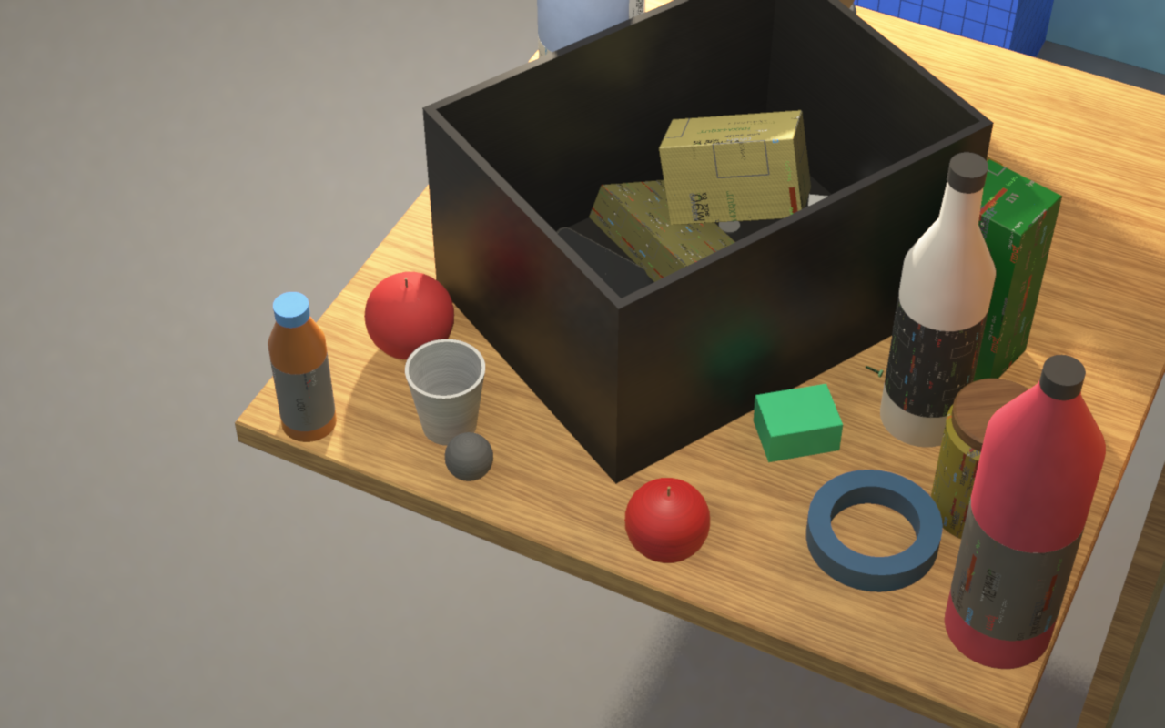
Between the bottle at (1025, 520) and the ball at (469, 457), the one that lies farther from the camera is the ball.
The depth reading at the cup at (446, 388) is 1.79 metres.
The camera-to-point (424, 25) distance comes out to 3.29 metres.
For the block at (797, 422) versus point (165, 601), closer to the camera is the block at (797, 422).
